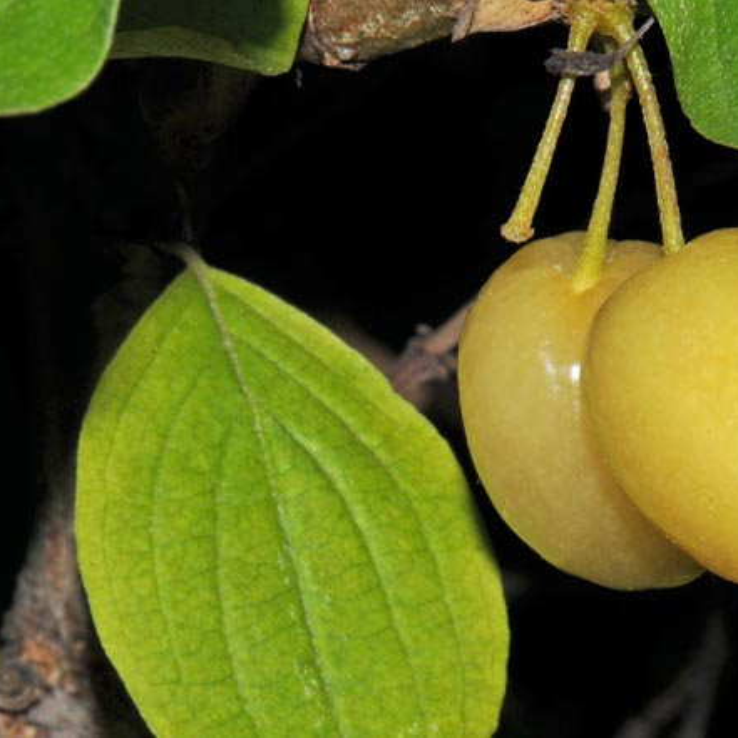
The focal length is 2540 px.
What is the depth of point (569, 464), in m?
0.114
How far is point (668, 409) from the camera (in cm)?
10.6
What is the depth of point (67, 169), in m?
0.148
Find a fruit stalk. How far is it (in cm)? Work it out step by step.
Position in the image: (653, 138)
Endpoints: (626, 15), (678, 248)
Size in pixels = sqrt((678 - 626)**2 + (248 - 15)**2) = 239 px
Physical size ~ 1.1 cm
Depth = focal length * physical size / size in pixels = 2540 * 1.1 / 239 = 11.7 cm
